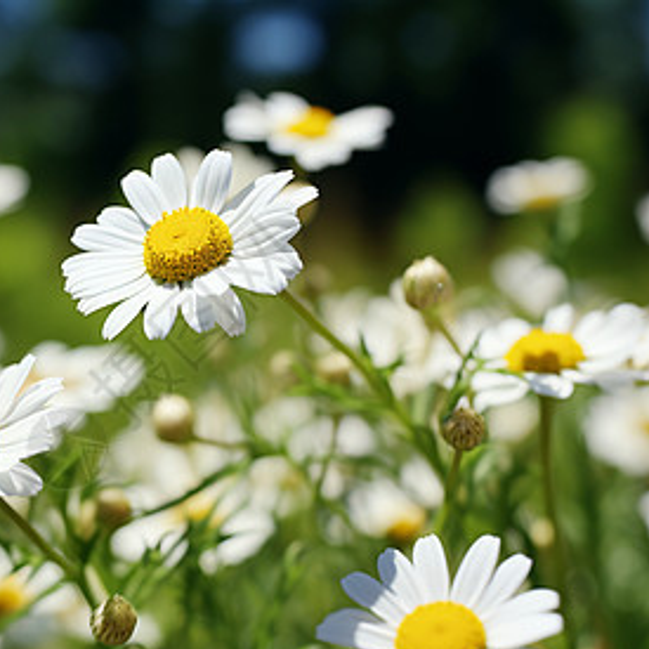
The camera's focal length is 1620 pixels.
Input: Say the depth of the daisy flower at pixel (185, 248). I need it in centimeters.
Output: The camera is 22.7 centimeters from the daisy flower at pixel (185, 248).
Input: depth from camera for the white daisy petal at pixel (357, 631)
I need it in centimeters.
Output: It's roughly 21.5 centimeters from the lens.
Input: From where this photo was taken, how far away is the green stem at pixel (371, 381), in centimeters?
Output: The depth is 23.5 centimeters.
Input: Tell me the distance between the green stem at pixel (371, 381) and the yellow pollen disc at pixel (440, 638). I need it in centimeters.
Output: Around 4.2 centimeters, point to point.
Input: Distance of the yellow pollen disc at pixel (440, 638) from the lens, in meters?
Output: About 0.209 meters from the camera.
